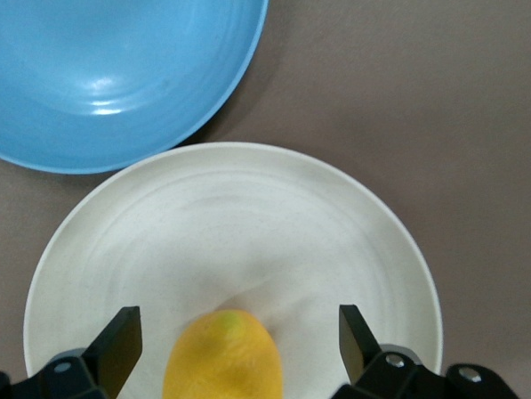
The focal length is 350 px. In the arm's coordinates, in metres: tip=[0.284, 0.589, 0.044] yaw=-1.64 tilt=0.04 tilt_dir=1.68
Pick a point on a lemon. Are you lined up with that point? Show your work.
Lemon: at (223, 358)
Spot straight below the gripper: (246, 281)
Error right in the picture ≈ -0.008 m
Error up in the picture ≈ -0.020 m
Picture right, in the arm's axes = (cos(yaw), sin(yaw)) = (cos(-1.64), sin(-1.64)) = (-0.069, -0.998)
Picture up, in the arm's axes = (-sin(yaw), cos(yaw)) = (0.998, -0.069)
Move = error right · picture right + error up · picture up = -0.008 · (-0.069, -0.998) + (-0.020) · (0.998, -0.069) = (-0.019, 0.009) m
Goal = tip + move = (0.284, 0.589) + (-0.019, 0.009) = (0.265, 0.598) m
Length of the move = √((-0.019)² + 0.009²) = 0.021 m
Lined up (within 0.02 m)? 0.021 ≥ 0.02, so no
